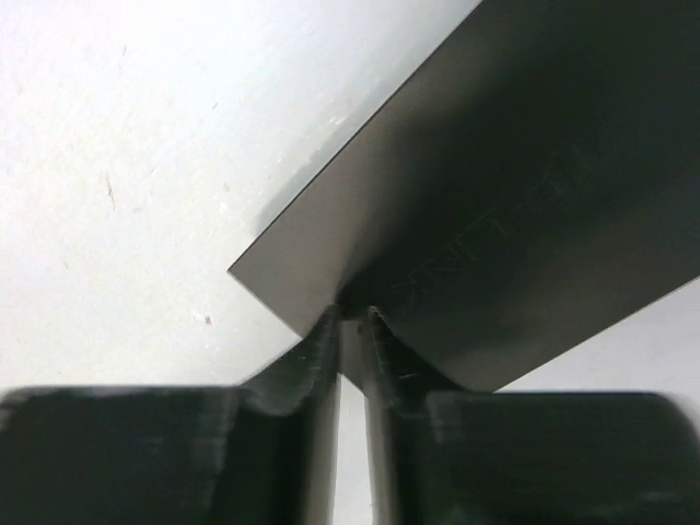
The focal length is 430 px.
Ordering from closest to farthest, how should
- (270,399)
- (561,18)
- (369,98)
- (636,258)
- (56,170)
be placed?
(270,399) < (561,18) < (636,258) < (369,98) < (56,170)

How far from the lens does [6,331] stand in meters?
0.24

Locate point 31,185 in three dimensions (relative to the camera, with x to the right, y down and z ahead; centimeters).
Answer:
(-14.8, -3.6, 19.3)

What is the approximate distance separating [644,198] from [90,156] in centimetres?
20.6

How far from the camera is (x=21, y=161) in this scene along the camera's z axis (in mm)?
188

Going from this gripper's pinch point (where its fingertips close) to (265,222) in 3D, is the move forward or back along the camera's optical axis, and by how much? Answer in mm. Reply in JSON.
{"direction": "forward", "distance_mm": 27}

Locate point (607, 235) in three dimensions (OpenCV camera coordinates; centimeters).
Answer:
(7.5, -0.9, 12.6)

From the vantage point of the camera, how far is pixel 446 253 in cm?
13.9

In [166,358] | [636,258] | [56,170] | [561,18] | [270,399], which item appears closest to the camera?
[270,399]

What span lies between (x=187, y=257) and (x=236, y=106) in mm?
72

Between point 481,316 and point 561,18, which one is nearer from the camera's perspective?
point 561,18

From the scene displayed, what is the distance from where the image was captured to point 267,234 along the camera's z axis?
15.0 cm

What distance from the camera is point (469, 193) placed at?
0.424ft

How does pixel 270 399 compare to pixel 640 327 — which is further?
pixel 640 327

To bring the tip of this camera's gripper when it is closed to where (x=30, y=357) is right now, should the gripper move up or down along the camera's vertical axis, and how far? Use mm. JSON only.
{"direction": "down", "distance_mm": 36}

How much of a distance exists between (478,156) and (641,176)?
45 millimetres

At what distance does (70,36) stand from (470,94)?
5.92 inches

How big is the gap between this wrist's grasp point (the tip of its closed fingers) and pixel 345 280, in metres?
0.01

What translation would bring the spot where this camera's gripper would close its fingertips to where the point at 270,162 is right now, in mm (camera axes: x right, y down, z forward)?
(-31, -57, 16)

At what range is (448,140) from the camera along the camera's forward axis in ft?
0.41

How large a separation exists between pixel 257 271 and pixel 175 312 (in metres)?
0.07

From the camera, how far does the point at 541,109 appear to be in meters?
0.12

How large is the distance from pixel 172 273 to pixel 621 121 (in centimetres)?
18.3

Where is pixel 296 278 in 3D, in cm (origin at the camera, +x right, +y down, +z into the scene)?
(-2.1, 0.5, 15.5)

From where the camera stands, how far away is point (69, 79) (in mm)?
167

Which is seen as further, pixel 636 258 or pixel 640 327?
pixel 640 327

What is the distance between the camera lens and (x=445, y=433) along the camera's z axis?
0.04 m
